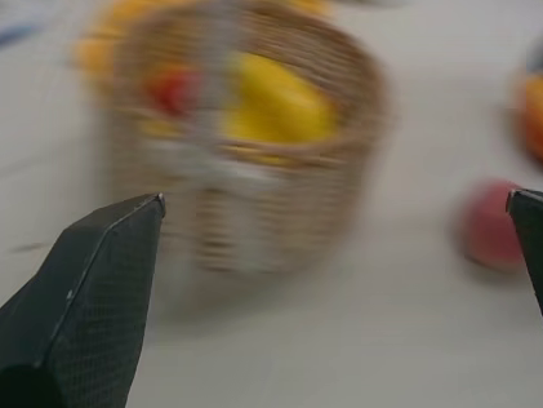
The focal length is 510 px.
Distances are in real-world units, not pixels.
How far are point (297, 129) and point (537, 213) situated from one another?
0.829 feet

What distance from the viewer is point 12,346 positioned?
58mm

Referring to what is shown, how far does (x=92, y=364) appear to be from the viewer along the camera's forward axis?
6.6 cm

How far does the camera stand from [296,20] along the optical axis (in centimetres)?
39.1

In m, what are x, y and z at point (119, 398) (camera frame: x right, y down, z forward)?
(-0.022, 0.028, 0.074)

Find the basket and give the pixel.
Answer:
(252,131)

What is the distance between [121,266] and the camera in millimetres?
77

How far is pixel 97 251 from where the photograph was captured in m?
0.070

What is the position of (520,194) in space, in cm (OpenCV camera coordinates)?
(4.7, -0.2, 9.5)

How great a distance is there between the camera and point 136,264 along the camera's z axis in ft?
0.276

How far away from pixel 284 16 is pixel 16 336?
14.65 inches

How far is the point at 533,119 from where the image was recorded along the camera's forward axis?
46.2 centimetres

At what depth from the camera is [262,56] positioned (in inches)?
16.03
